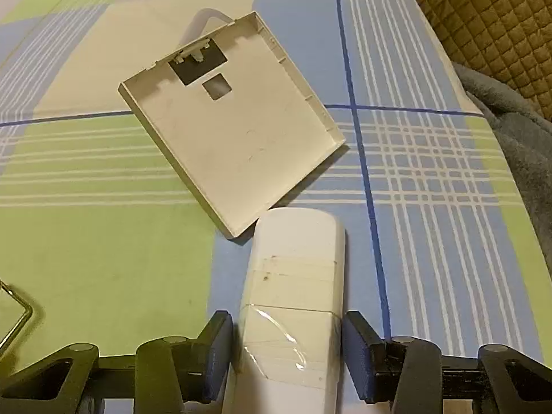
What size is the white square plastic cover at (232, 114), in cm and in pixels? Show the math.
True size ≈ 9.0 cm
Opposite edges: (183, 47), (289, 191)
Size in the image = sqrt((289 - 183)^2 + (191 - 47)^2) = 179 px
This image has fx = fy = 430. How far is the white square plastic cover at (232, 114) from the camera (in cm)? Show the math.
Distance = focal length * true size / size in the image = 430 * 9.0 / 179 = 21.6 cm
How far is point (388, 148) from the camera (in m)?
0.238
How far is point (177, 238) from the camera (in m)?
0.200
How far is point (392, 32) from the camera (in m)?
0.316
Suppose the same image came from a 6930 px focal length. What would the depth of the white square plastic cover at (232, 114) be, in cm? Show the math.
Distance = focal length * true size / size in the image = 6930 * 9.0 / 179 = 348.4 cm
